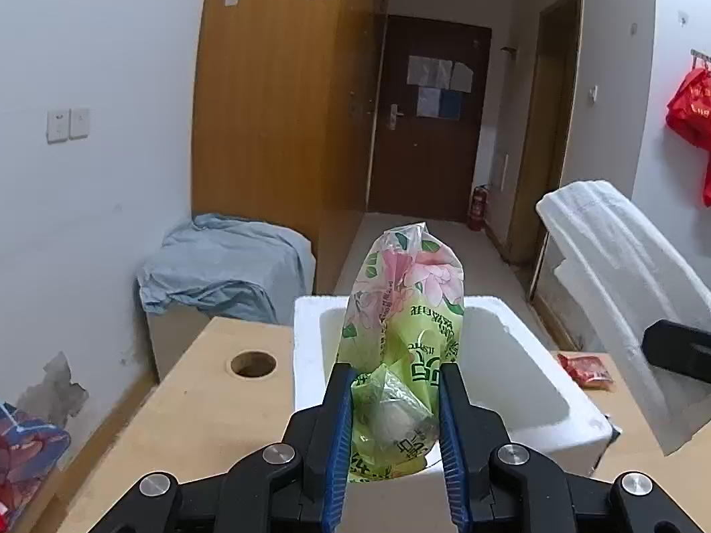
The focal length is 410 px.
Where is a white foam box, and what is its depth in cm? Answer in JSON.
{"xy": [532, 393], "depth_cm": 26.0}
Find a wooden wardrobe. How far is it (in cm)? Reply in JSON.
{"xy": [283, 25], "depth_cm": 137.2}
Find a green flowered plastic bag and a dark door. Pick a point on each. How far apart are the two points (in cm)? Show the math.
Green flowered plastic bag: at (405, 331), depth: about 12.0 cm
Dark door: at (430, 112), depth: about 383.8 cm
Gap in the image plane: about 160.5 cm
Depth gap = 383.8 - 12.0 = 371.8 cm
Straight-line distance = sqrt(gap in the image plane^2 + depth gap^2) = sqrt(160.5^2 + 371.8^2) = 405.0 cm
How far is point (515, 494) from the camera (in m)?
0.07
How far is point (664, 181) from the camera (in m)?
1.44
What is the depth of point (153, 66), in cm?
112.9
